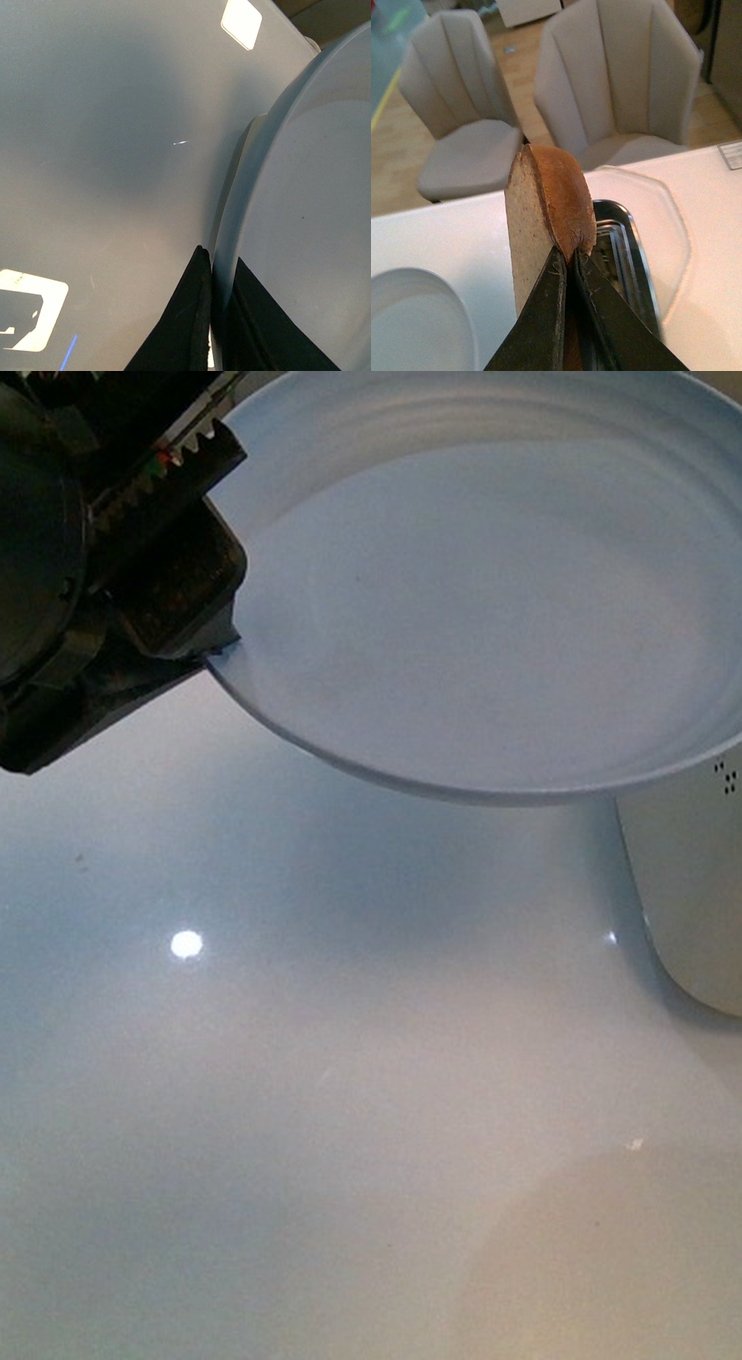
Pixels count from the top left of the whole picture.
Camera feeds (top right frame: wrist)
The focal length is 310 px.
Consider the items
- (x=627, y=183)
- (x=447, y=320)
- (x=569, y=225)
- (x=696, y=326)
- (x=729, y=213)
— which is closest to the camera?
(x=569, y=225)

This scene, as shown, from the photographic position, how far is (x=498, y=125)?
1.418m

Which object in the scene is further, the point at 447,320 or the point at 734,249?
the point at 734,249

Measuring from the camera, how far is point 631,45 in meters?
0.955

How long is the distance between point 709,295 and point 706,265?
2.06 inches

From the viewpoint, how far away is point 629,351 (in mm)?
61

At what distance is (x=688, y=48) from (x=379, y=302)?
950mm

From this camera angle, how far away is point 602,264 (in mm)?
448

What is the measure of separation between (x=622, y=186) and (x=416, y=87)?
1040mm

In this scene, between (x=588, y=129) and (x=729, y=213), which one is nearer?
(x=729, y=213)

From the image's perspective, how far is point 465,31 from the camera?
1.185m

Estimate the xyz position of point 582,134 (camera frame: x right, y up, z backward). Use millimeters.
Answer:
(95, 187, -1145)

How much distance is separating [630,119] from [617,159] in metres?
0.154

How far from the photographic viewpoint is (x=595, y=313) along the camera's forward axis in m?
0.071

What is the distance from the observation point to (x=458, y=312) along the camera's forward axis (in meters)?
0.338

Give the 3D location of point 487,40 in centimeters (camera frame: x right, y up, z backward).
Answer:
(-27.2, 57.0, -119.7)

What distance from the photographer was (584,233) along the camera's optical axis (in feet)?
0.348
